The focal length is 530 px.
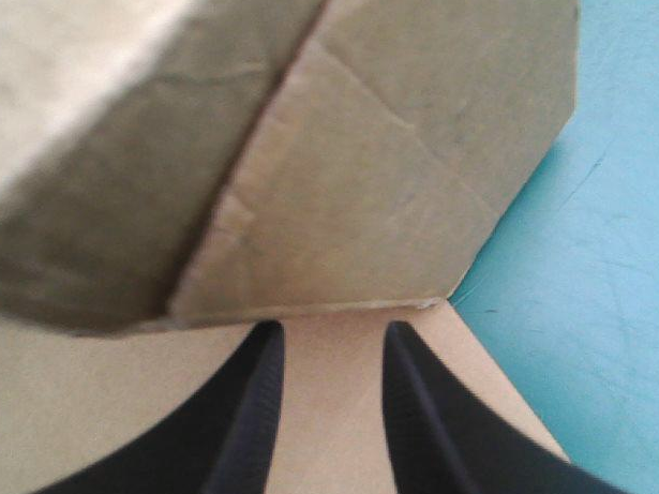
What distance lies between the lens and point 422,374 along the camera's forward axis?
95 millimetres

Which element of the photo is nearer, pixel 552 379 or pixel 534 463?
pixel 534 463

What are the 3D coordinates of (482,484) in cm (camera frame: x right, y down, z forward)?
(1.8, 2.8, 6.4)

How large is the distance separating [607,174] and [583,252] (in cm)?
3.7

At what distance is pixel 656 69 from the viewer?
0.240 meters

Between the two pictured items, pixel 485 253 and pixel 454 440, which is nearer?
pixel 454 440

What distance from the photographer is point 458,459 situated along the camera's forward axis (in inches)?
2.79

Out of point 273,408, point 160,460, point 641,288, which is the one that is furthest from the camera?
point 641,288

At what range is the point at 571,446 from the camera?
219 millimetres

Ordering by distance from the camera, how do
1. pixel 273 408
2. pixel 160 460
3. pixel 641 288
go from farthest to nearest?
1. pixel 641 288
2. pixel 273 408
3. pixel 160 460

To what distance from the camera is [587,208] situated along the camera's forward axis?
23.6 cm

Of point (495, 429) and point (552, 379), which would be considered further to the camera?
point (552, 379)

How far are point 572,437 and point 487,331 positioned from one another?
0.169ft

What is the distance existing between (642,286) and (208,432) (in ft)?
0.680

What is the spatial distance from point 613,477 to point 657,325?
0.204 ft

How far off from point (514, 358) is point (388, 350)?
14.1 centimetres

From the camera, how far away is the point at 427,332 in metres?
0.238

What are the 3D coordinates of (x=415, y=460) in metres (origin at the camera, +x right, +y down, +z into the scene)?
(0.014, 0.035, 0.089)

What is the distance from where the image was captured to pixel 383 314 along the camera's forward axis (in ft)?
0.802

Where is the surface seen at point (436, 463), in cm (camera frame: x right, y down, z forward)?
(1.4, 2.9, 7.4)

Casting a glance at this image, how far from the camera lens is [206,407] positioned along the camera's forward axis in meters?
0.083

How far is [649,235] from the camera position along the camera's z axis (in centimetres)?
22.6

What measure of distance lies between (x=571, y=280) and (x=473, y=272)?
41 millimetres
